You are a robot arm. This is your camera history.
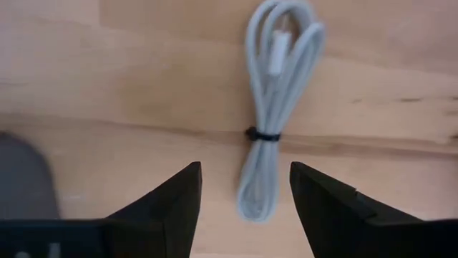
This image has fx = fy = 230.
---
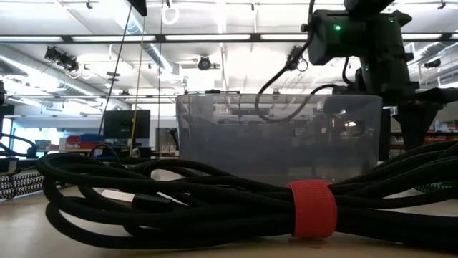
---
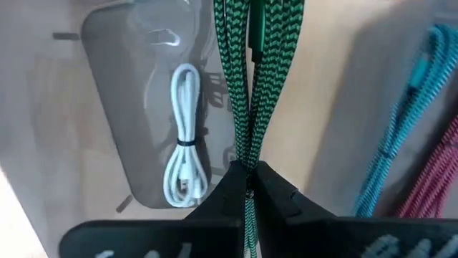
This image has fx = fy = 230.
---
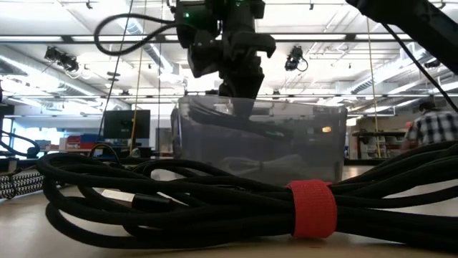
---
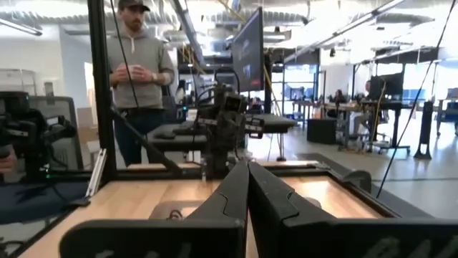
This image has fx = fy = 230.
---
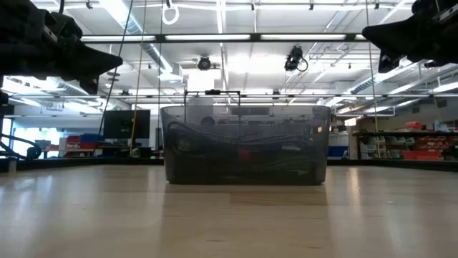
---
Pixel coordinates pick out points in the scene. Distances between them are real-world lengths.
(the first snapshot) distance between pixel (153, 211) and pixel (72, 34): 10.3 centimeters
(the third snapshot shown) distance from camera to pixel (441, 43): 13.2 centimeters
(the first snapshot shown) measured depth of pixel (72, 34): 11.4 centimeters
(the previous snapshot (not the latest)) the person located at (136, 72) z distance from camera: 150.4 centimeters
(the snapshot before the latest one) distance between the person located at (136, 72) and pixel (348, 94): 558.7 centimeters
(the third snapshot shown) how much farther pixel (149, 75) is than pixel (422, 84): 4.5 centimeters
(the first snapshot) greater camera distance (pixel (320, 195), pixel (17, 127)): pixel (17, 127)
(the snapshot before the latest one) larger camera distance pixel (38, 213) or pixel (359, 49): pixel (359, 49)
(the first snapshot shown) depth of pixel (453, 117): 14.6 centimeters
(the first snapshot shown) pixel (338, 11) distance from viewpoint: 11.9 centimeters
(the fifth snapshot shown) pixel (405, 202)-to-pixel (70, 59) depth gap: 237.0 centimeters
